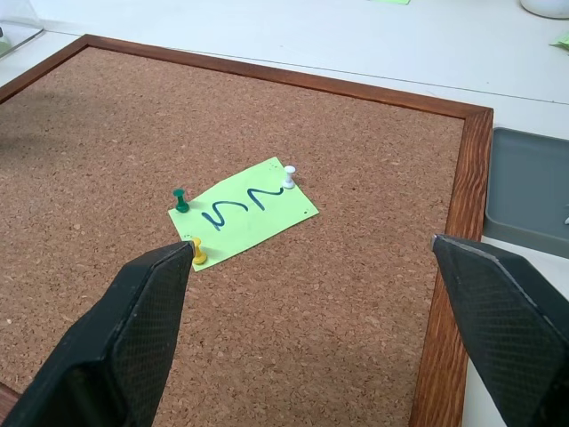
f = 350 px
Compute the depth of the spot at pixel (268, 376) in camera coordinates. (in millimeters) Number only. 150
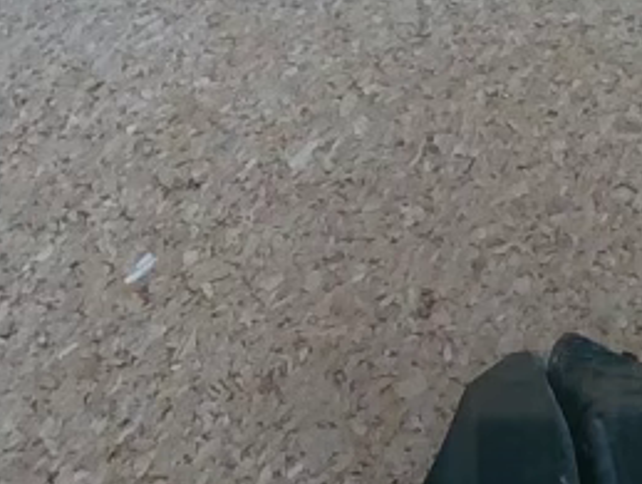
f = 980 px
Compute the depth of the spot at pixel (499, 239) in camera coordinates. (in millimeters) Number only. 119
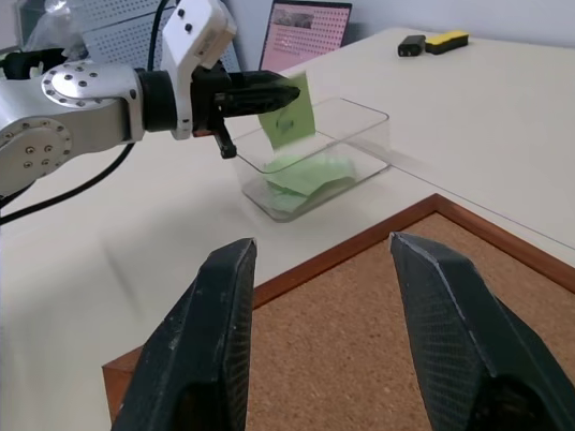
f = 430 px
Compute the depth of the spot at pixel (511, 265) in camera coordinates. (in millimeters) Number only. 290
